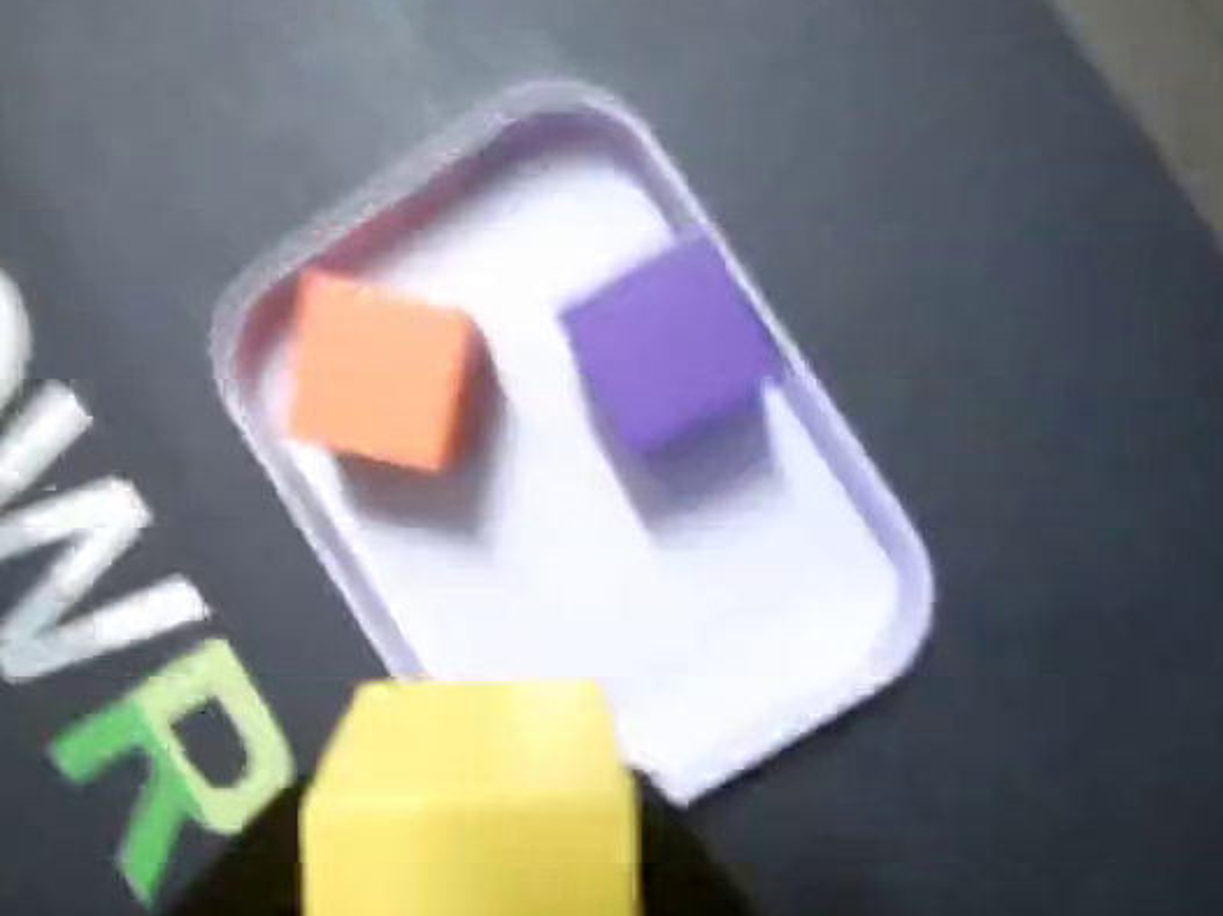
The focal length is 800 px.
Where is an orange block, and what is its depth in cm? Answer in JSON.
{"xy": [380, 375], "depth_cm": 11.5}
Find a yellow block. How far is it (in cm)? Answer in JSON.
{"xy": [468, 814], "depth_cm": 7.6}
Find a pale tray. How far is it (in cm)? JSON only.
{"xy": [687, 594], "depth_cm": 13.5}
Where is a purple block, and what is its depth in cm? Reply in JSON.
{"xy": [673, 340], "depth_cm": 10.9}
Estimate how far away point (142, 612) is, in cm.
14.3
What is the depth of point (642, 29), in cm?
13.4
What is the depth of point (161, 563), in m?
0.143
